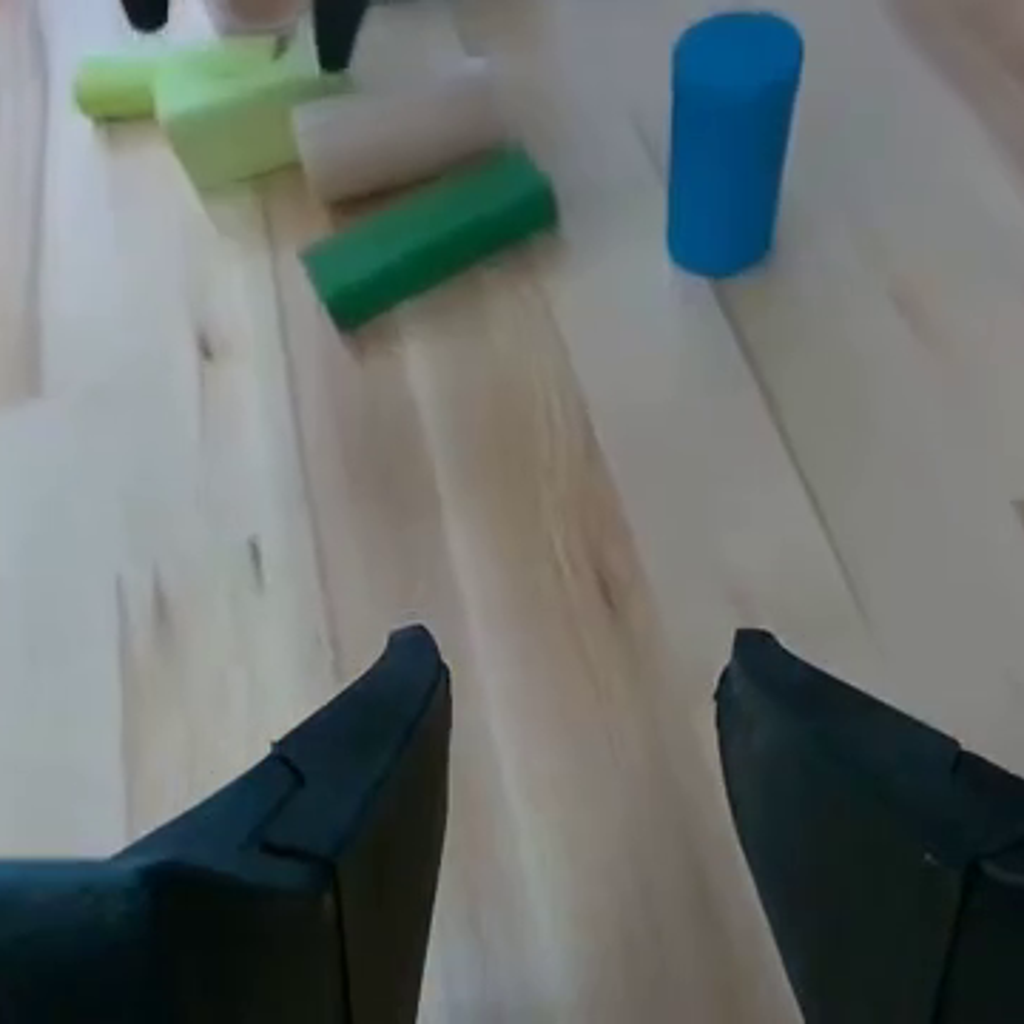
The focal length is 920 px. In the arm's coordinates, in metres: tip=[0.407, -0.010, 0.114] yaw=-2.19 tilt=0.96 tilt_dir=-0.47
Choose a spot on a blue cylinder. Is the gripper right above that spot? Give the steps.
Blue cylinder: at (732, 140)
Where the gripper would land: (646, 876)
Error right in the image ≈ 0.040 m
Error up in the image ≈ 0.151 m
Image right, in the arm's axes = (cos(yaw), sin(yaw)) = (cos(-2.19), sin(-2.19)) = (-0.580, -0.814)
Image up, in the arm's axes = (-sin(yaw), cos(yaw)) = (0.814, -0.580)
Move = error right × image right + error up × image up = 0.040 × (-0.580, -0.814) + 0.151 × (0.814, -0.580) = (0.100, -0.120) m
Target = tip + move = (0.407, -0.010) + (0.100, -0.120) = (0.507, -0.130) m
Distance to move = √(0.100² + (-0.120)²) = 0.156 m
Lined up (within 0.02 m)? 0.156 ≥ 0.02, so no
